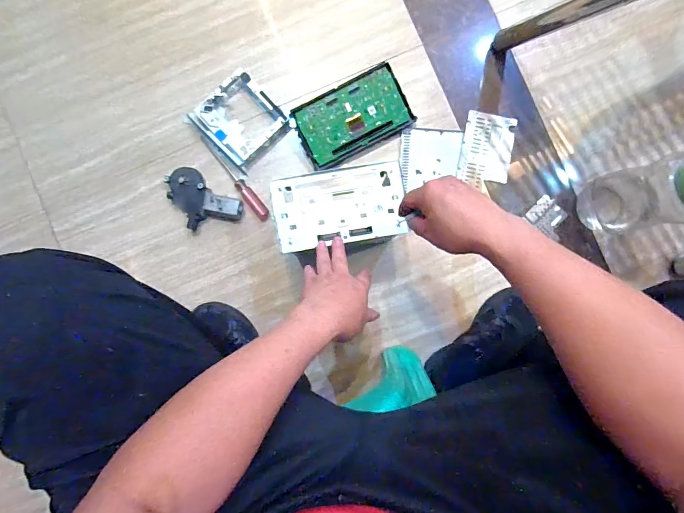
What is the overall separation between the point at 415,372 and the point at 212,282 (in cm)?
41.2

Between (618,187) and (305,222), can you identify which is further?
(618,187)

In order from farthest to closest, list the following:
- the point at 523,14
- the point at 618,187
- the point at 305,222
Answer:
the point at 523,14 → the point at 618,187 → the point at 305,222

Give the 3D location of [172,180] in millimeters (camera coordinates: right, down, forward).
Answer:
(-321, -143, 712)

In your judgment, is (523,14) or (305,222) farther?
(523,14)

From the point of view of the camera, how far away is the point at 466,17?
74.4 centimetres

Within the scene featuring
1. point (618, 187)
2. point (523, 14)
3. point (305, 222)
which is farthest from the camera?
point (523, 14)

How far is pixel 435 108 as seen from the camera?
733 mm

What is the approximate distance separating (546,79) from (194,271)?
0.78 metres

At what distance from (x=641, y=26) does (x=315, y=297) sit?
83.5 cm

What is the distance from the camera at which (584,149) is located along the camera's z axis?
734 mm

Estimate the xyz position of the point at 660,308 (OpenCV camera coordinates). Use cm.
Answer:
(23.7, 3.9, 28.1)

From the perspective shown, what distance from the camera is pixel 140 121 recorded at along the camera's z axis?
0.76m

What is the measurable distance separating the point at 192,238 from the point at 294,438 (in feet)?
1.56

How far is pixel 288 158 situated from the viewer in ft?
2.41

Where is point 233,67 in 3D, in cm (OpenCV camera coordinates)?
(-21.8, -38.1, 76.2)

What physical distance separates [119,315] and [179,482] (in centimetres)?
15.6

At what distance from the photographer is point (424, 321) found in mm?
722

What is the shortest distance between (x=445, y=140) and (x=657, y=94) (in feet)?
1.39

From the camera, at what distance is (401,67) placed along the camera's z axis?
0.75 m

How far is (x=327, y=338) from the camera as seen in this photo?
40.5 centimetres

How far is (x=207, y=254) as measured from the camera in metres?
0.74

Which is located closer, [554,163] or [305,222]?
[305,222]
